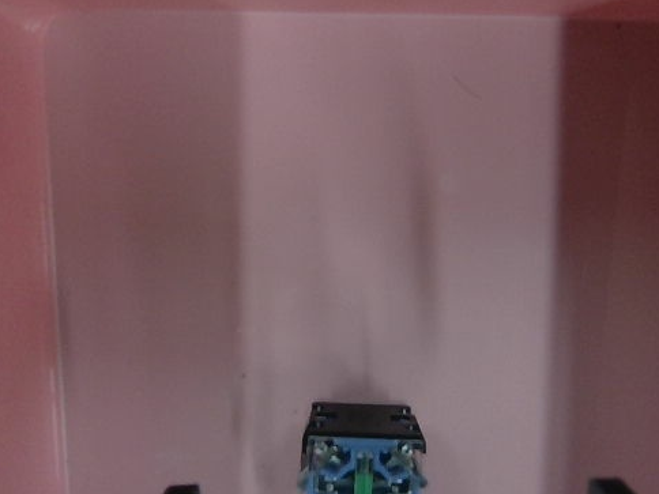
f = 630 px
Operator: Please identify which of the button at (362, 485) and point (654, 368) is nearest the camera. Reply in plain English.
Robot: Of the button at (362, 485) and point (654, 368), nearest the camera position is the button at (362, 485).
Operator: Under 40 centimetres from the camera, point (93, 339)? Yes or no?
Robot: yes
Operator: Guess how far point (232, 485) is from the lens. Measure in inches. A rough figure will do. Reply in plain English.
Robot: The z-distance from the camera to point (232, 485) is 8 inches.
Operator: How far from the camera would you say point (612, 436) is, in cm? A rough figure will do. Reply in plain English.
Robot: The estimated depth of point (612, 436) from the camera is 20 centimetres.
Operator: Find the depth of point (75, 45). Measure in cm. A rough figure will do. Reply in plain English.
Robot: In this image, the depth of point (75, 45) is roughly 19 centimetres.
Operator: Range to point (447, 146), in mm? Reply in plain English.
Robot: Point (447, 146) is at a depth of 195 millimetres.
